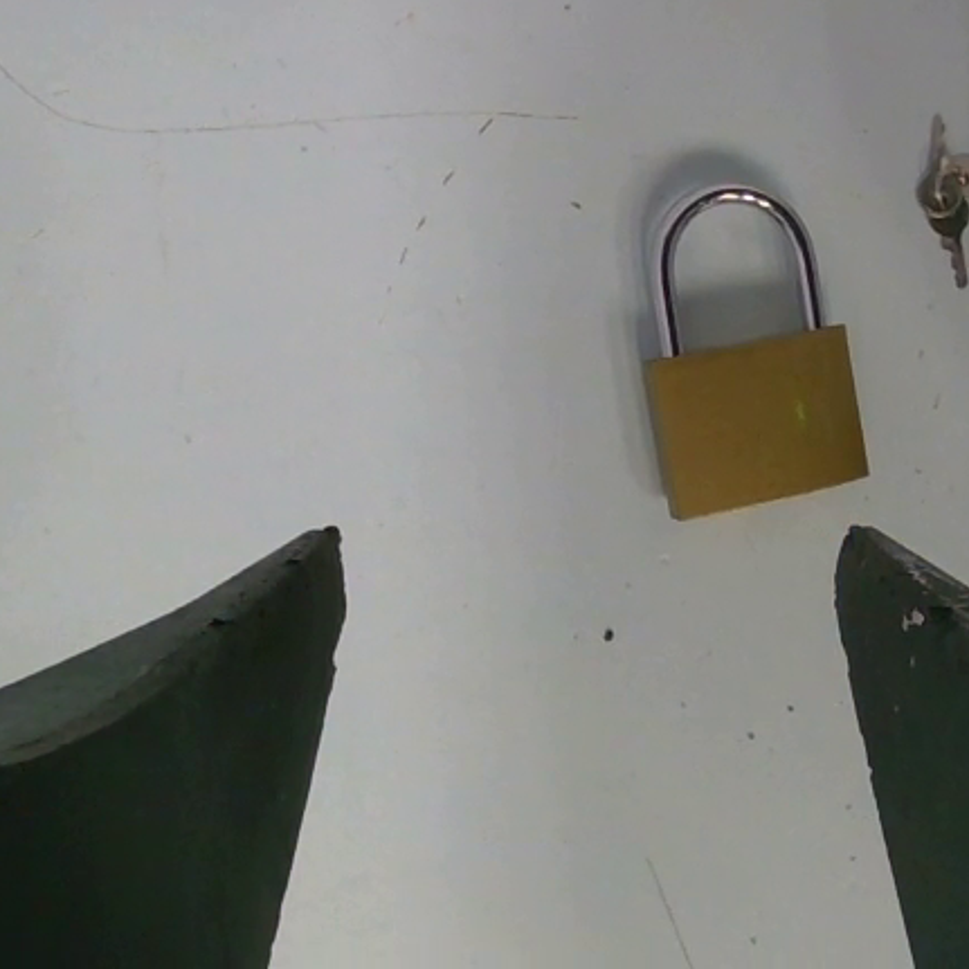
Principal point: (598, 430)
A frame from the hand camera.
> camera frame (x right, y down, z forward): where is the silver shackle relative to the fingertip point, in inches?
(1.7, -3.7, 6.2)
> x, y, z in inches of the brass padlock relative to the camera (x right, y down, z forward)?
(1.9, -0.4, 11.7)
